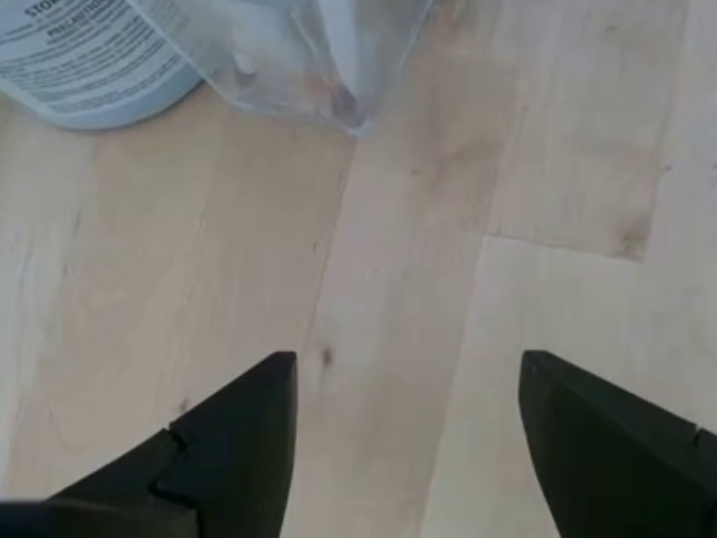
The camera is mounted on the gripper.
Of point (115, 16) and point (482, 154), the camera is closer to point (115, 16).
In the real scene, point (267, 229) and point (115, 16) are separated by 3.1 inches, point to point.
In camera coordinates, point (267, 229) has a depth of 8.1 inches.
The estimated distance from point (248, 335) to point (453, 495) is 3.2 inches.
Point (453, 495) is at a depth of 7.1 inches.
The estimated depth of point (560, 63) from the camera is 7.7 inches.
